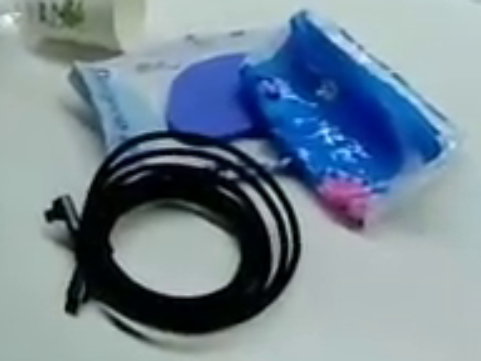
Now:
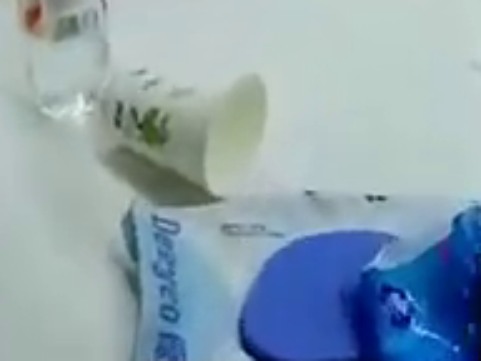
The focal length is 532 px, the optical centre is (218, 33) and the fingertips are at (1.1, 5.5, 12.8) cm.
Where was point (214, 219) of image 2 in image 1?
[130, 63]
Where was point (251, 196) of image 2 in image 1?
[150, 48]
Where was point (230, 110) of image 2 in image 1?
out of view
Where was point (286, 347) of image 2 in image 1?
[202, 129]
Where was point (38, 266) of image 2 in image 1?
[15, 127]
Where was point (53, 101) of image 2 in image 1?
out of view
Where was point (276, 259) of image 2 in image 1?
[179, 79]
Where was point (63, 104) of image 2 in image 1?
out of view
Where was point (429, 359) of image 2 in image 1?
[300, 115]
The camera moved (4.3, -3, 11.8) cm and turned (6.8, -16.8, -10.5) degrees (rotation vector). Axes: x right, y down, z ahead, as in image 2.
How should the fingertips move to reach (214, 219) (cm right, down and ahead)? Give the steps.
In image 1: (130, 63)
Lens distortion: too large to triangulate
Depth ≈ 26.1 cm
Right of the camera ≈ -0.2 cm
Down from the camera ≈ 9.5 cm
From the fingertips = (right, down, depth) − fingertips = (-0.2, 9.5, 26.1) − (1.1, 5.5, 12.8) = (-1.3, 4.0, 13.3) cm
Would the fingertips close on that exact spot? no
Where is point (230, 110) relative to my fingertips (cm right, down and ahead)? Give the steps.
In image 1: out of view, so can't triangulate
Depth ≈ 28.5 cm
Right of the camera = (x − centre x) × depth ÷ focal length = (230 − 218) × 28.5 ÷ 532 = 0.6 cm
Down from the camera = (y − centre y) × depth ÷ focal length = (110 − 33) × 28.5 ÷ 532 = 4.1 cm
From the fingertips = (right, down, depth) − fingertips = (0.6, 4.1, 28.5) − (1.1, 5.5, 12.8) = (-0.5, -1.4, 15.7) cm
Would the fingertips close on that exact spot? no
